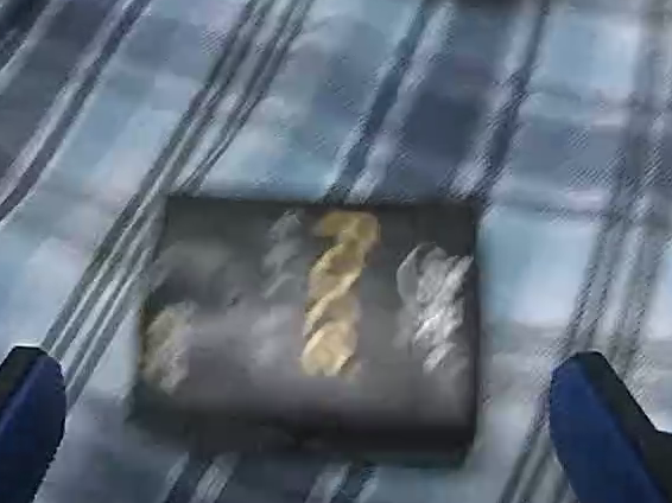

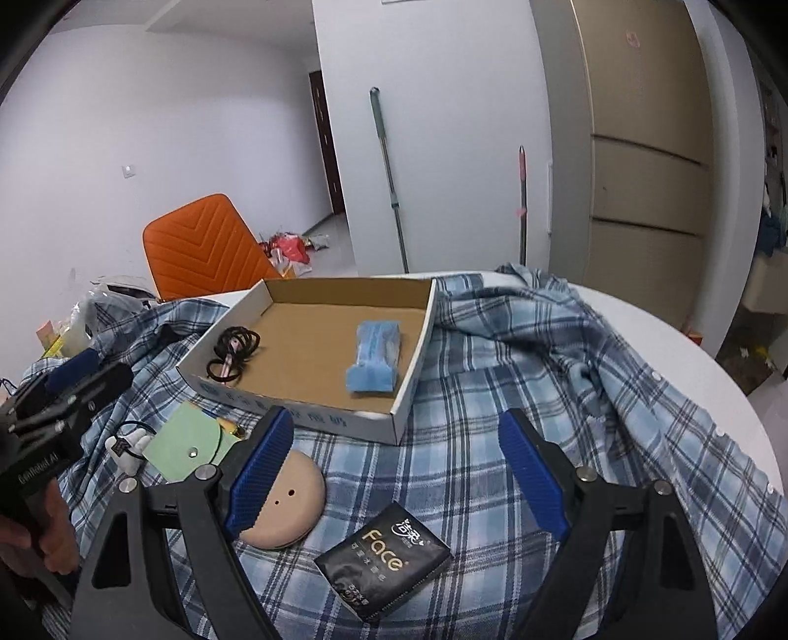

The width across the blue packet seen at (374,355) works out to 3.8cm.
